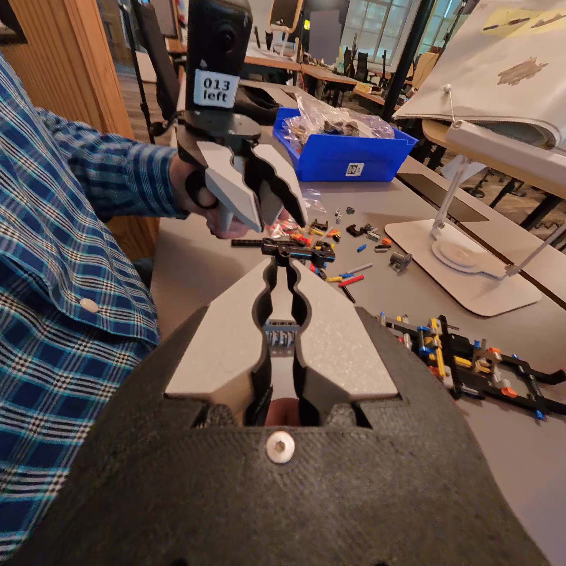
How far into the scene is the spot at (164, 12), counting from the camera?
1947 millimetres.
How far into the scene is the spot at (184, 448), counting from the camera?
49 millimetres.
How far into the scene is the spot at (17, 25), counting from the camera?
412 millimetres.
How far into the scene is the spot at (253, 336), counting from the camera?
80 millimetres.
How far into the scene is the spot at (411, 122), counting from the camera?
2151 millimetres.
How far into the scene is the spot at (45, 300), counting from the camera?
128 millimetres.
